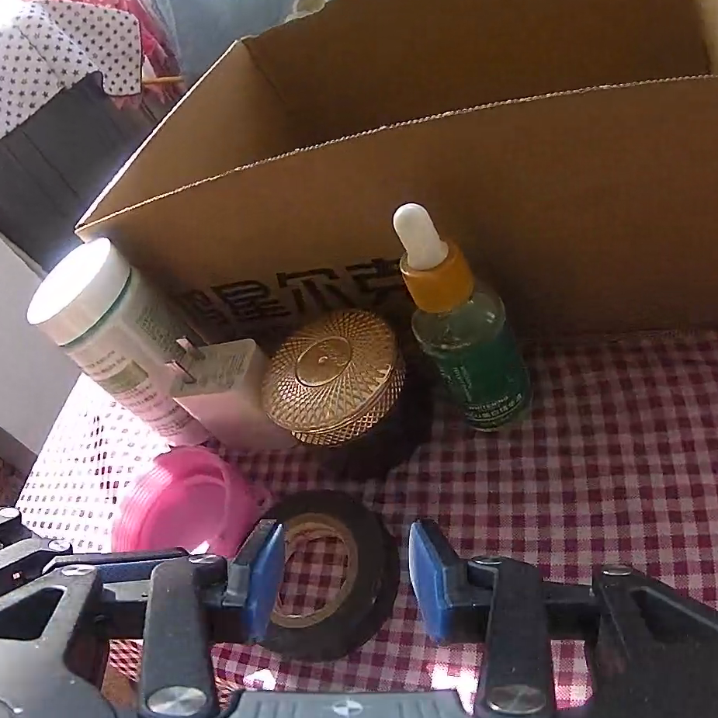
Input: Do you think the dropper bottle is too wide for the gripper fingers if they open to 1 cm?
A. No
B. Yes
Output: B. Yes
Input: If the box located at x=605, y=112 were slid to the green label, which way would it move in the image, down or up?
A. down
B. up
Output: A. down
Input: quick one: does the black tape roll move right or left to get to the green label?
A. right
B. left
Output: A. right
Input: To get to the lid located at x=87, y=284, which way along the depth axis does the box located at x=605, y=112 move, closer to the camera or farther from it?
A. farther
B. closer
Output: A. farther
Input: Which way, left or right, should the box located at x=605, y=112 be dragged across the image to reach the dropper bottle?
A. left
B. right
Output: A. left
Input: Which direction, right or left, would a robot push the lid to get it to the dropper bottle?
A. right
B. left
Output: A. right
